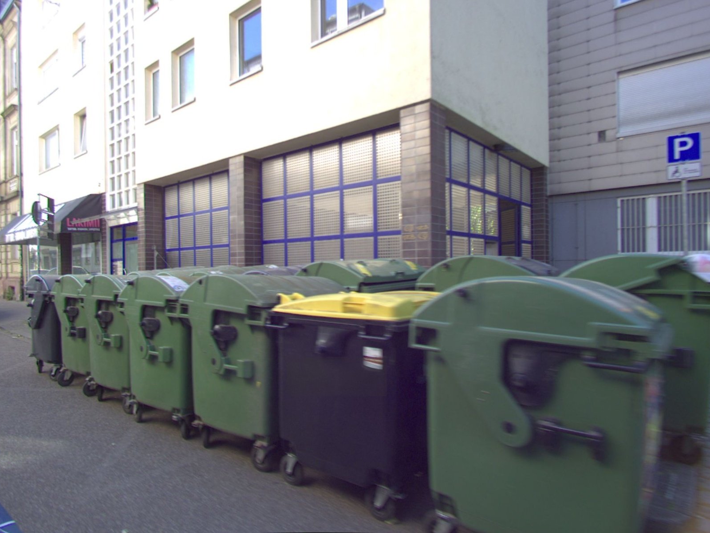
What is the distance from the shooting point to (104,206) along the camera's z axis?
1329 cm

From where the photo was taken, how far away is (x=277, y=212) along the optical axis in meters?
9.19

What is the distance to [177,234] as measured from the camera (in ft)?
38.4

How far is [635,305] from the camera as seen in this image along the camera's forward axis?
1765 millimetres

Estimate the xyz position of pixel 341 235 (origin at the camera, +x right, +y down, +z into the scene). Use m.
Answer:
(-0.27, -0.56, 8.13)

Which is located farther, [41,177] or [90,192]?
[41,177]

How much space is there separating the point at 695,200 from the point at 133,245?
14.9 metres

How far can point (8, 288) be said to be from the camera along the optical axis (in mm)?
19373

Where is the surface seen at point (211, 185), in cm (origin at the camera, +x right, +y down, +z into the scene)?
(-356, -194, 1070)

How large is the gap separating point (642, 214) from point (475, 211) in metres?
4.52

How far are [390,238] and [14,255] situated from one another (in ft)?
67.3

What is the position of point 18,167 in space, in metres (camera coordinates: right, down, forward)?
(-15.13, -4.34, 18.76)

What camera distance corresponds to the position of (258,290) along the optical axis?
306cm

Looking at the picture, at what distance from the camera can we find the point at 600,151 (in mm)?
10524

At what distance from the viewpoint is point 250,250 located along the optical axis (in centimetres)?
924

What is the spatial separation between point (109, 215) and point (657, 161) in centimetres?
1306

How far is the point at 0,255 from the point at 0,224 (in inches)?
57.5

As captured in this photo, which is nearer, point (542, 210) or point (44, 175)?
point (542, 210)

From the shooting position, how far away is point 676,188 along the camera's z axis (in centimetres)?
983

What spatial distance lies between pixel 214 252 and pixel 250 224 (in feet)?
6.31

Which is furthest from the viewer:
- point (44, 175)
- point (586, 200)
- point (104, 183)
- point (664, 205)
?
point (44, 175)

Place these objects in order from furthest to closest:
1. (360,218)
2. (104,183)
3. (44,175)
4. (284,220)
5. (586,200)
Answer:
(44,175), (104,183), (586,200), (284,220), (360,218)

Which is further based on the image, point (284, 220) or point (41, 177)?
point (41, 177)
